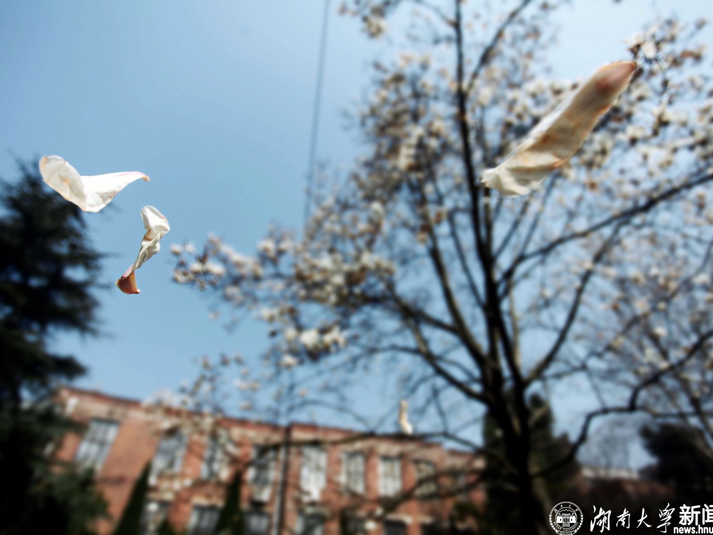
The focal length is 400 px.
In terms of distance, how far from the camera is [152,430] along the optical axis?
8271 millimetres

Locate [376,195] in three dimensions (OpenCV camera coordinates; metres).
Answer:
(0.33, -1.16, 6.35)

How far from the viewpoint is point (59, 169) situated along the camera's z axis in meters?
0.48

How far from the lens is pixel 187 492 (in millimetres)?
16524

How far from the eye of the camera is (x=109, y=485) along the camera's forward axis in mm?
16030

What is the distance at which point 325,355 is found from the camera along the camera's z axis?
16.0 feet

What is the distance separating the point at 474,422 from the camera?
558 cm

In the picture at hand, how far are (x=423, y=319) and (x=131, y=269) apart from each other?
5929 mm

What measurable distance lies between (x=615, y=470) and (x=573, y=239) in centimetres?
1747

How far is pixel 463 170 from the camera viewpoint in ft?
21.2

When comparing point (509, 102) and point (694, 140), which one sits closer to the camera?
point (694, 140)

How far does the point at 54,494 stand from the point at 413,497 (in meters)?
11.3

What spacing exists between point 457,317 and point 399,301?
51.7 inches

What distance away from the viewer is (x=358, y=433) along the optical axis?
5.60 m

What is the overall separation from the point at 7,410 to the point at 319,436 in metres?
7.60

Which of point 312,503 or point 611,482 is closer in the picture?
point 312,503

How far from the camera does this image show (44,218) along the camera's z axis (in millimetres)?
941

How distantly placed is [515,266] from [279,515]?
16.2m

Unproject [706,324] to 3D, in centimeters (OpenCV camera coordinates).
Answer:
(729, 118, 844)

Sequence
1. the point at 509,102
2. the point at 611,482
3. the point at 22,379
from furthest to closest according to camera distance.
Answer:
the point at 611,482
the point at 22,379
the point at 509,102

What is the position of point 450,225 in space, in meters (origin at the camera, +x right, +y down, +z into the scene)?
(1.58, -0.71, 6.71)

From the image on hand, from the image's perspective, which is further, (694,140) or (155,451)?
(155,451)

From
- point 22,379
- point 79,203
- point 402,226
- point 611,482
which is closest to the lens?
point 79,203
